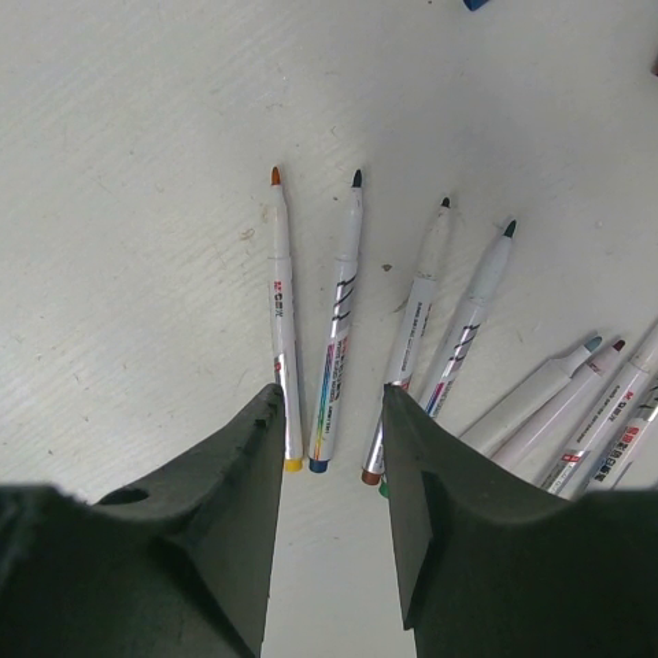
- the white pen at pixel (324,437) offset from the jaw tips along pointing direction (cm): 3.7
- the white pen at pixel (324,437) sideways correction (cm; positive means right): -0.6
